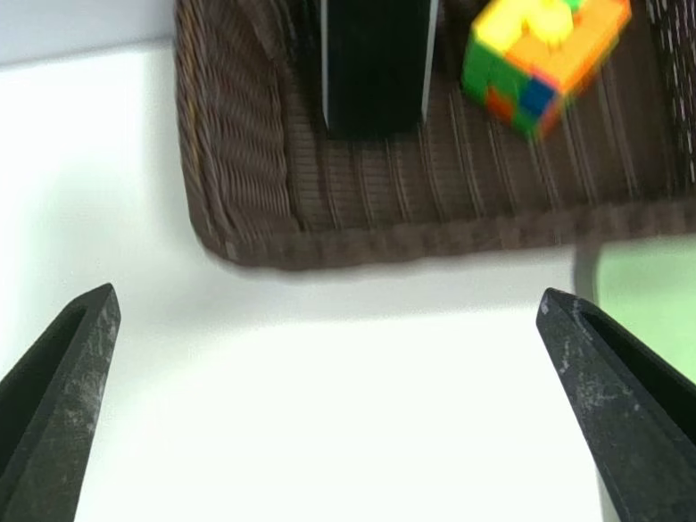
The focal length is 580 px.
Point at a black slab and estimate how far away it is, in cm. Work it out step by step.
Position in the image: (375, 62)
Opposite edges: (320, 70), (430, 70)
Size in the image = 430 - 320 = 110 px
Physical size ≈ 6.1 cm
Distance = focal length × physical size / size in the image = 580 × 6.1 / 110 = 32.2 cm
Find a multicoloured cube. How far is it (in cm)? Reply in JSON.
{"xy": [542, 54], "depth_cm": 29.3}
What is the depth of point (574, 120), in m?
0.343
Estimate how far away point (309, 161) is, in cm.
36.7
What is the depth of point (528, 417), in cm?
33.0
